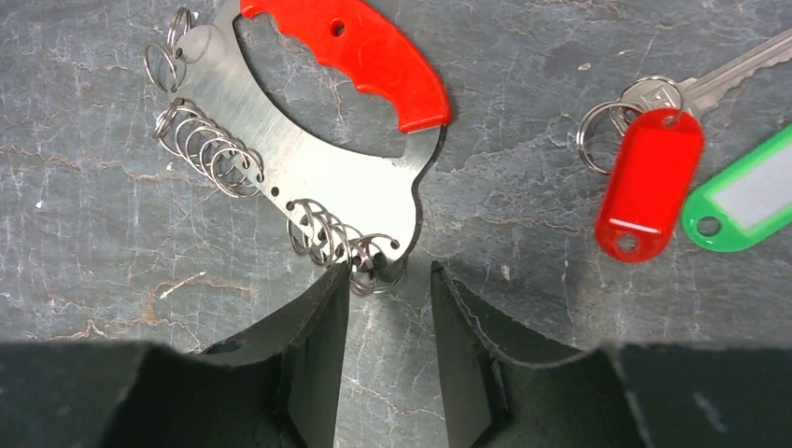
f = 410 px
(1) Suppose you stand behind the camera facing the same way. Which shoulder, right or left, is the green tag located at (738, 207) closer to?
[A] right
[B] left
Solution: A
(2) In a 1x2 grid whose cells are indexed by increasing x, which cell contains the red tag located at (661, 148), column 1 or column 0?
[A] column 0
[B] column 1
Solution: B
